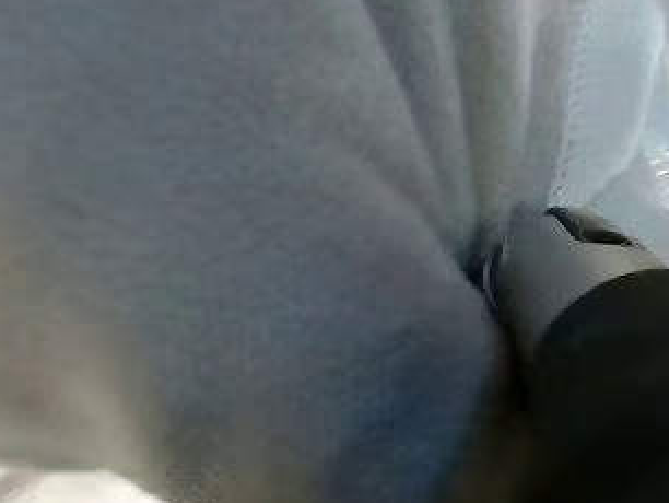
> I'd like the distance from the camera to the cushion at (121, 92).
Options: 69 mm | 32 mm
69 mm
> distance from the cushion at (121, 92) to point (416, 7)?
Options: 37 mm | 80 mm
37 mm
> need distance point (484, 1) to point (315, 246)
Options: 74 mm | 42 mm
42 mm
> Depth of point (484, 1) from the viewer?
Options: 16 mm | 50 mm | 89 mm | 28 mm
89 mm
